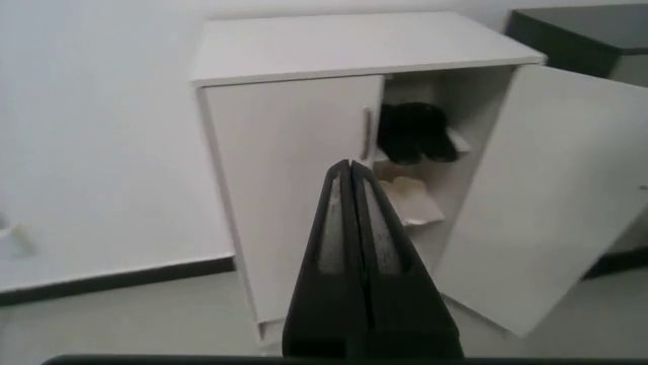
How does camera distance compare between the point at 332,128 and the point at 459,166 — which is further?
the point at 459,166

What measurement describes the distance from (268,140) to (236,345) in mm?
658

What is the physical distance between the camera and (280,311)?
2.447ft

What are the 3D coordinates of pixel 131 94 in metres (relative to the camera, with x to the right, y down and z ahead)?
(-0.367, -0.176, 0.635)

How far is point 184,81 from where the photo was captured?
63.3 cm

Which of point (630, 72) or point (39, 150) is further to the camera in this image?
point (39, 150)

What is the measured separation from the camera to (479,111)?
0.600 metres

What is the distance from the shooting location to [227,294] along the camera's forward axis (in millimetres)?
966

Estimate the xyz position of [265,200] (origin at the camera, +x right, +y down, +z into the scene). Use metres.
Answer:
(-0.087, 0.021, 0.516)

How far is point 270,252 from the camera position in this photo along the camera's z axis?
602 mm

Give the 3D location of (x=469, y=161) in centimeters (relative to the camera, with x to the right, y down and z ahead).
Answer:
(28.7, -4.9, 64.5)

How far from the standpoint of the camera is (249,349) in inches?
33.87

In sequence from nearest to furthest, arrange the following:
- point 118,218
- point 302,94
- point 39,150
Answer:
1. point 302,94
2. point 39,150
3. point 118,218

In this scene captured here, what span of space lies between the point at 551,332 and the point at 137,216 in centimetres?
116.6

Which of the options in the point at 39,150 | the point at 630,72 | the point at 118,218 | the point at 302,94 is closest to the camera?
the point at 302,94

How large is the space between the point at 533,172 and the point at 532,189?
32 mm

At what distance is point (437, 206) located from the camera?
79.9 centimetres

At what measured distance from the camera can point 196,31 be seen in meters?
0.588

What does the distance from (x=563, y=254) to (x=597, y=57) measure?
0.337 m

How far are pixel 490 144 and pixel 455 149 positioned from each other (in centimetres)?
6.6

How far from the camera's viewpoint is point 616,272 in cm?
107.7

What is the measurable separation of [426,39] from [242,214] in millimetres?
390

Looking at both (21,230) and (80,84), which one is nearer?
(80,84)
